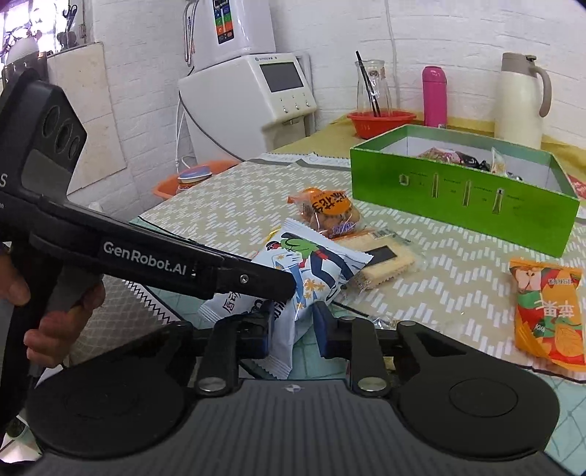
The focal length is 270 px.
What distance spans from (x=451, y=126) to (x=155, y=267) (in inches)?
30.44

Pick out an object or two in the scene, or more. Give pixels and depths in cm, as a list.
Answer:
- white appliance (248, 102): 71.0 cm
- white bag (312, 267): 15.8 cm
- biscuit pack (380, 264): 21.4 cm

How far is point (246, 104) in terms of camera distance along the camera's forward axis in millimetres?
719

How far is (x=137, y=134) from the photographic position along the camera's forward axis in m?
0.855

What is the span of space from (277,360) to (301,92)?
818mm

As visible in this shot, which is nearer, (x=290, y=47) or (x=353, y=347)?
(x=353, y=347)

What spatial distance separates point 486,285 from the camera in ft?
0.607

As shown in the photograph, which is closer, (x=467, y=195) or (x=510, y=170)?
(x=467, y=195)

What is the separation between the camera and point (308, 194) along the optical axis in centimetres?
28.4

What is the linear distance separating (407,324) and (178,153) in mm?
1121

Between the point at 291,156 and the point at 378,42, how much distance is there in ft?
1.503

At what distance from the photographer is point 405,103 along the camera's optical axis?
0.670 meters

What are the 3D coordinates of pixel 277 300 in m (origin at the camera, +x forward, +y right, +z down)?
(0.137, -0.008, 0.032)

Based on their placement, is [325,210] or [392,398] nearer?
[392,398]

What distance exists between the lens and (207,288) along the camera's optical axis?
9.9 centimetres

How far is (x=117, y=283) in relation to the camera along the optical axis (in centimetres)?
25.9

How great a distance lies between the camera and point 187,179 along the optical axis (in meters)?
0.767

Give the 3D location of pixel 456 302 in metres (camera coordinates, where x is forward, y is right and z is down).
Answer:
(0.179, 0.124, 0.049)
